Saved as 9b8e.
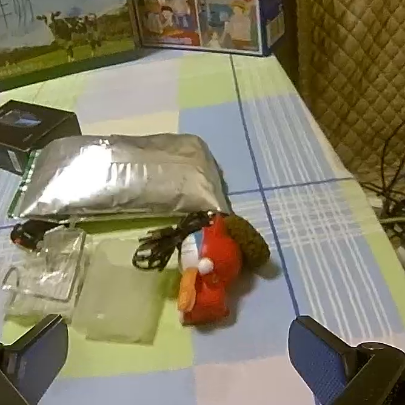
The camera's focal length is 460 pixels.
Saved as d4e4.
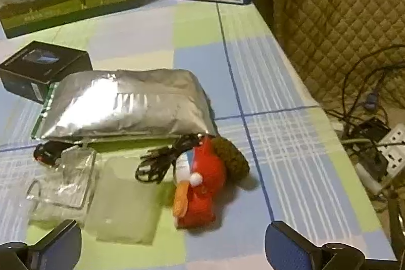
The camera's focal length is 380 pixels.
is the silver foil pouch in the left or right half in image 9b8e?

left

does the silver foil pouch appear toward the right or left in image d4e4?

left

